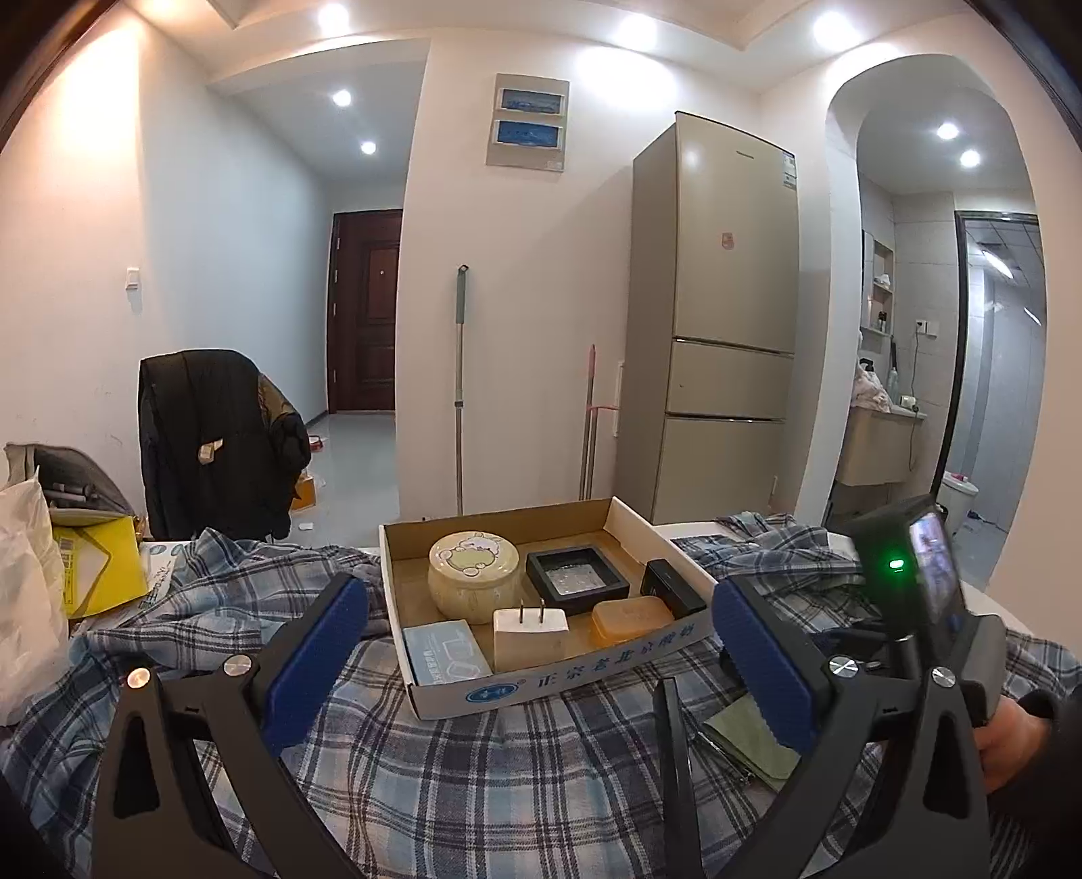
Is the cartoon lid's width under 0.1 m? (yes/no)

Yes.

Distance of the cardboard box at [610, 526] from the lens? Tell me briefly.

The range from the camera to the cardboard box at [610, 526] is 0.436 m.

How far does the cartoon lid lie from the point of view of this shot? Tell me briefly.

The distance between the lens and the cartoon lid is 0.304 m.

